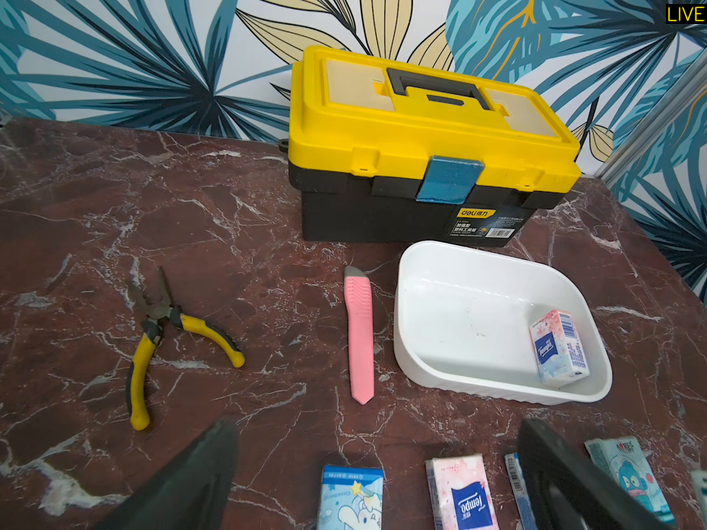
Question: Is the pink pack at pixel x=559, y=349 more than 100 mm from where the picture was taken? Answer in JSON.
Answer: {"answer": true}

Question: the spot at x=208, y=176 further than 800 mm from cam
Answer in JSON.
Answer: {"answer": false}

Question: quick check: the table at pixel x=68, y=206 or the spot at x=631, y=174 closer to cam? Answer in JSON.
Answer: {"answer": "table at pixel x=68, y=206"}

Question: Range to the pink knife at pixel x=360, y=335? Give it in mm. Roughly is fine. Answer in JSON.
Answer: {"answer_mm": 343}

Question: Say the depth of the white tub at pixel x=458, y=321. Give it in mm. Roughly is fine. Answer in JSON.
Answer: {"answer_mm": 382}

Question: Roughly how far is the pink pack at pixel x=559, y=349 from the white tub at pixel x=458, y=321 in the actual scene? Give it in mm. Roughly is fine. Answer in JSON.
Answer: {"answer_mm": 118}

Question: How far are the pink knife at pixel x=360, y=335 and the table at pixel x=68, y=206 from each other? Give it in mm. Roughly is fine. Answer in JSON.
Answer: {"answer_mm": 390}

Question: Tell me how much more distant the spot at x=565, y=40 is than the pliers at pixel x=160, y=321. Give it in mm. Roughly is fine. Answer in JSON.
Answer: {"answer_mm": 158}

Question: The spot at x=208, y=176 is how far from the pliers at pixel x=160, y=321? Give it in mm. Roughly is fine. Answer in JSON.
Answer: {"answer_mm": 230}

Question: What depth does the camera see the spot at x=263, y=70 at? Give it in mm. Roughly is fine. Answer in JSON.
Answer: {"answer_mm": 477}

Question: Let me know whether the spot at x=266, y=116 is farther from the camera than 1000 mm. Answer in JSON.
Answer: {"answer": false}

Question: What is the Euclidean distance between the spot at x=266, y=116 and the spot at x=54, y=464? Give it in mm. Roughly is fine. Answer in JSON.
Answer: {"answer_mm": 484}

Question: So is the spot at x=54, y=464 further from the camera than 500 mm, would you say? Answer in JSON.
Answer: {"answer": false}

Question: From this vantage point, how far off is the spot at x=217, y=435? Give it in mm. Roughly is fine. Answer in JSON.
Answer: {"answer_mm": 88}

